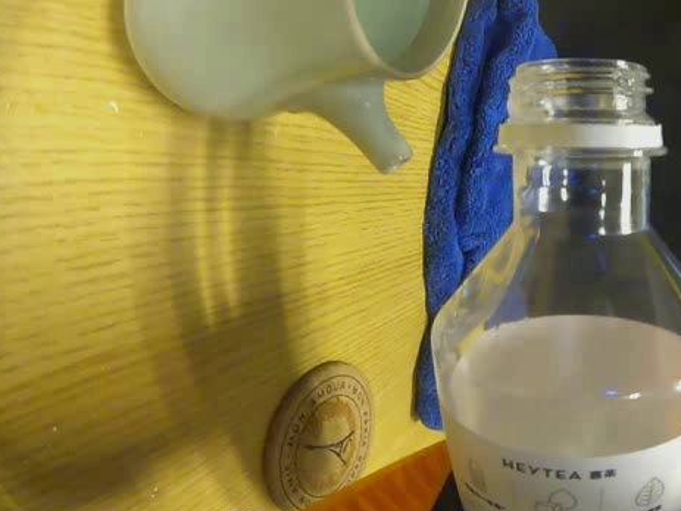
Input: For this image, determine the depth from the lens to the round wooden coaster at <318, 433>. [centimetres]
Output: Approximately 21.9 centimetres.
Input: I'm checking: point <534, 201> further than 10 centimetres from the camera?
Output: No.
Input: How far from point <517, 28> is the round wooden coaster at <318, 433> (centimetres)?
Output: Approximately 29.8 centimetres.
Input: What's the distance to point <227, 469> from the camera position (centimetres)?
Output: Approximately 19.1 centimetres.
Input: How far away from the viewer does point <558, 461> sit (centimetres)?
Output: Approximately 7.4 centimetres.
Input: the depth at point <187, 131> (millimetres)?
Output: Approximately 166 millimetres.
